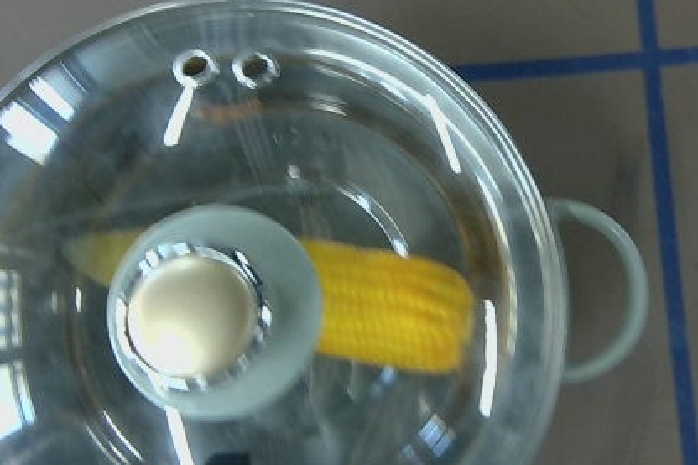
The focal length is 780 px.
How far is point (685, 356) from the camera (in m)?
0.411
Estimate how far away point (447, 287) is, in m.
0.328
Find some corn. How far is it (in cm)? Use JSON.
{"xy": [396, 311], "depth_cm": 32.0}
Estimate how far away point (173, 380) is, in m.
0.219
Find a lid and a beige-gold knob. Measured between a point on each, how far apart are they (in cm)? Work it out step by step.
Lid: at (240, 227), depth ≈ 24.4 cm
Beige-gold knob: at (192, 311), depth ≈ 22.0 cm
Gap across the image ≈ 2.4 cm
Depth gap = 24.4 − 22.0 = 2.4 cm
Total distance = √(gap across the image² + depth gap²) = √(2.4² + 2.4²) = 3.4 cm
